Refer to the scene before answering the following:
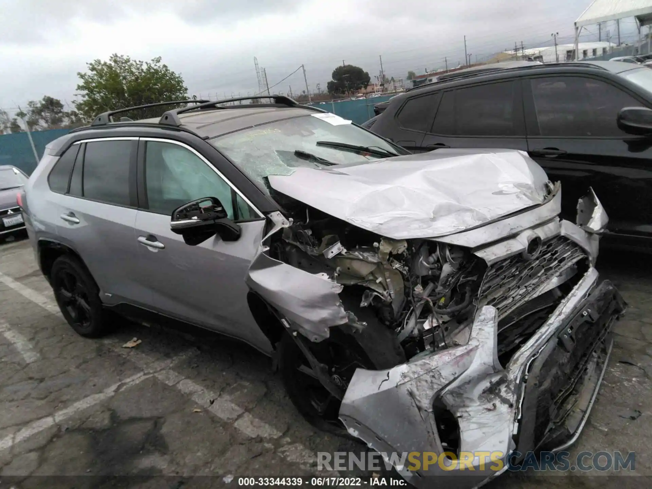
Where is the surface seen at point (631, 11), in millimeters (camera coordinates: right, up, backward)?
(9435, 7209, -14891)

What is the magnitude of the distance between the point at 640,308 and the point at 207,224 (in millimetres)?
3220

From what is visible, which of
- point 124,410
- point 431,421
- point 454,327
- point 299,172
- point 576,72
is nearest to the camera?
point 431,421

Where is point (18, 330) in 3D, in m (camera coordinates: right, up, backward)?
(-3.00, -0.84, -4.70)

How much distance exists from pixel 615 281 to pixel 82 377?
4.42 metres

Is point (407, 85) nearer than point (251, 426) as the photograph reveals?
No

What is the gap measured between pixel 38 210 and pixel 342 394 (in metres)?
3.35

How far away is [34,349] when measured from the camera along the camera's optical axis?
425cm

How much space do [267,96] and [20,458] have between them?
3088mm

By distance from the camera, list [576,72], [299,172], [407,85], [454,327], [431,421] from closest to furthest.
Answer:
[431,421]
[454,327]
[299,172]
[576,72]
[407,85]

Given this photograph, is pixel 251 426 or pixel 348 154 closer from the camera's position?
pixel 251 426

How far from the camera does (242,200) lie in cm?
270

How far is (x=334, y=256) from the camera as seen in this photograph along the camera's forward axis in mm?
2279

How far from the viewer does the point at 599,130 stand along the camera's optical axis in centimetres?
392

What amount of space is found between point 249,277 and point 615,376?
227 cm

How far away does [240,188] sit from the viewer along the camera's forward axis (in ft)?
8.91

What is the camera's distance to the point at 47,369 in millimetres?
3887

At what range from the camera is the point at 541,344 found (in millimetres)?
2186

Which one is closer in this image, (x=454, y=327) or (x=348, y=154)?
(x=454, y=327)

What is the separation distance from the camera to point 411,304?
7.15 feet

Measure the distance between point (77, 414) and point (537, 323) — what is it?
293 centimetres

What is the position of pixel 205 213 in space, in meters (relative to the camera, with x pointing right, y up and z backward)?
(-0.64, 0.17, -2.57)

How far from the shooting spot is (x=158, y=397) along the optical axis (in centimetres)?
331
